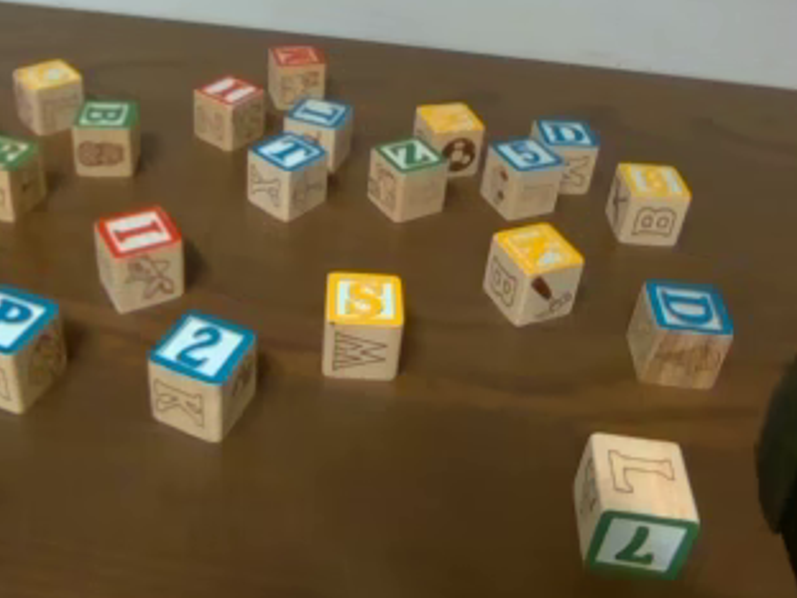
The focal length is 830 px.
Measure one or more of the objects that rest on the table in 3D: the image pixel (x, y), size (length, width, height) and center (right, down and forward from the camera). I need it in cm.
1. wooden alphabet block: [637, 509]; [3.3, 2.9, 3.0]; [7.3, 6.8, 28.7] cm
2. wooden alphabet block: [203, 371]; [3.1, 2.9, 3.2]; [-7.0, 3.1, 30.7] cm
3. wooden alphabet block: [364, 313]; [2.9, 2.7, 3.2]; [-1.5, 1.2, 33.7] cm

